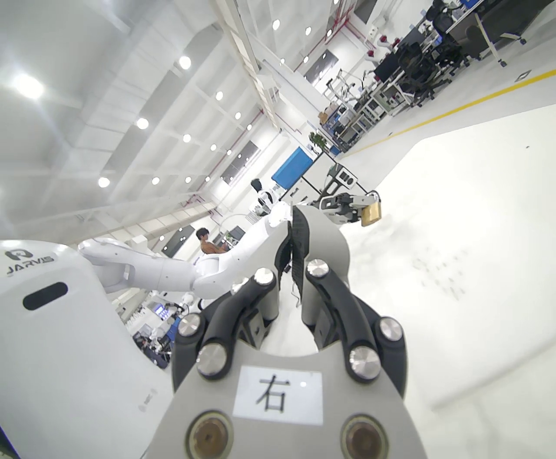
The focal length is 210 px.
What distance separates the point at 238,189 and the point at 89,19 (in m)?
4.243

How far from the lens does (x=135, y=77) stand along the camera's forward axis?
8.908 feet

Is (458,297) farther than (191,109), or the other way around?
(191,109)

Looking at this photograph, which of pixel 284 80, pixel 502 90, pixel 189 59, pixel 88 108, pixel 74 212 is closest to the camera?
pixel 502 90

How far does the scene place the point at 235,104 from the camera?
16.545 feet

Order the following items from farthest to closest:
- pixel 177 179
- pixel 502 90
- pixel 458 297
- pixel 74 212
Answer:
pixel 177 179
pixel 74 212
pixel 502 90
pixel 458 297

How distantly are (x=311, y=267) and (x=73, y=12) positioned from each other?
10.969ft

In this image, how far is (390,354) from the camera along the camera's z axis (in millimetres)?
63

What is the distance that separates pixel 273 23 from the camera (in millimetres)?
3775

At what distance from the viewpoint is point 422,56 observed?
3373 mm

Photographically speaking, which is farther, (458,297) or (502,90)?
(502,90)

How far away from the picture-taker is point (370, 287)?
1.269 ft

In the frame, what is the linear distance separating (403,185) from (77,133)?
3877 mm

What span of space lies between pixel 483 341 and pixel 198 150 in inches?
223.36

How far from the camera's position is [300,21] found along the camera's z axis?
4.308m

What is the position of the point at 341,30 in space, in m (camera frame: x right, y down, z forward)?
(1.576, -4.831, 5.279)

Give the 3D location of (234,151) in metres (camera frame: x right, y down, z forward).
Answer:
(-1.298, -1.858, 5.949)

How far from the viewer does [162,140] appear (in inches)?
157.37

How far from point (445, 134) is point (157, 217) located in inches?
246.01

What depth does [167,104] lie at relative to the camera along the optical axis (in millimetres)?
3490

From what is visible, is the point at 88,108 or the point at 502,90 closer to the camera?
the point at 502,90

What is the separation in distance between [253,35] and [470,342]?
485.3 cm

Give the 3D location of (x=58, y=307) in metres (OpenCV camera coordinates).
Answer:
(-0.342, 0.141, 0.292)
